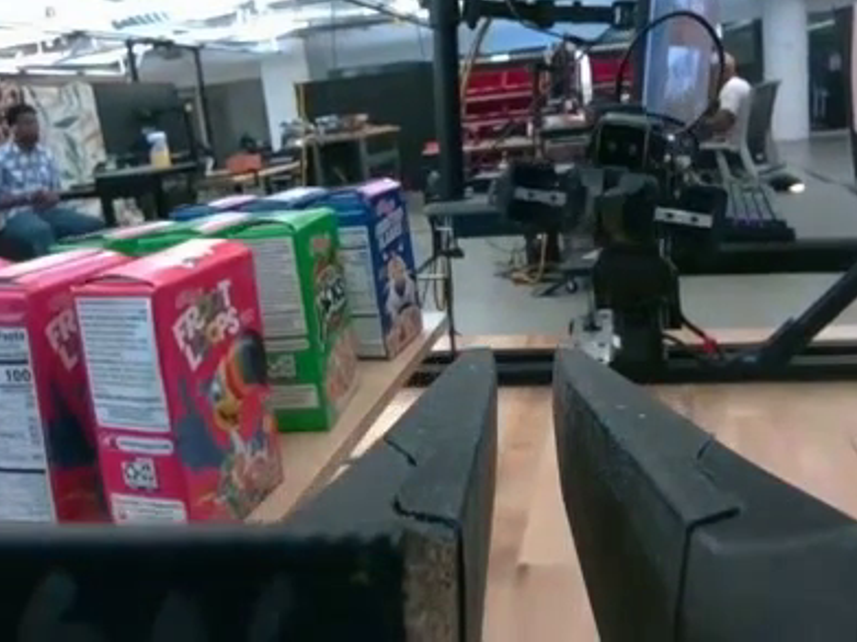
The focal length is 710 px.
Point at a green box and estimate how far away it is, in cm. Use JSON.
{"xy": [290, 237], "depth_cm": 38.5}
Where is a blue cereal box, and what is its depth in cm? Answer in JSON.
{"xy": [369, 204], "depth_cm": 49.9}
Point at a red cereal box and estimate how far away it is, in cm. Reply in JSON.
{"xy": [12, 321], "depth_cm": 28.4}
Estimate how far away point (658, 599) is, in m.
0.065
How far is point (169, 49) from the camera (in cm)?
494.1
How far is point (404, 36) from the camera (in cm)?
516.0
